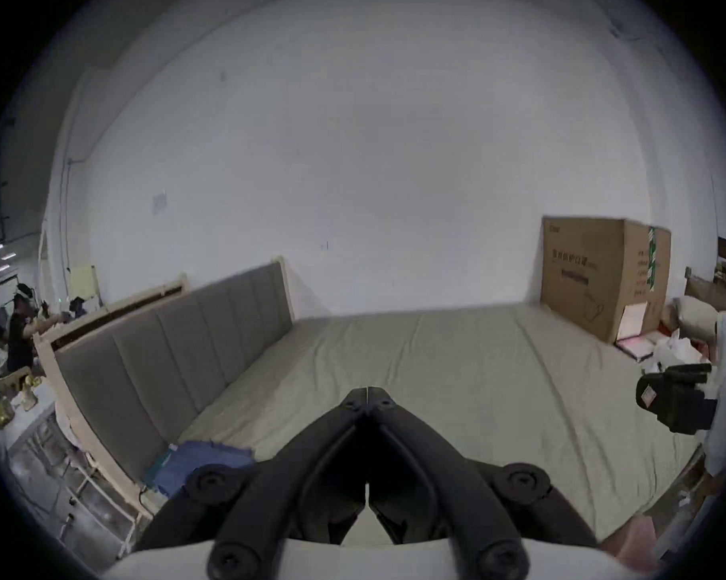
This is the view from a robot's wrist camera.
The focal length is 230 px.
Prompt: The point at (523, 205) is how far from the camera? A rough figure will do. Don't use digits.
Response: Nine hundred eighty millimetres.

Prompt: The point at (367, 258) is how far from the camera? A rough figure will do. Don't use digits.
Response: One thousand one hundred seventy-nine millimetres.

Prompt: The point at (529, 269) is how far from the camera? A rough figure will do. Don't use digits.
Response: One thousand sixty-four millimetres.

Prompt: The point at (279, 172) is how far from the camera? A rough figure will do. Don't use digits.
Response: One thousand one hundred fifteen millimetres.

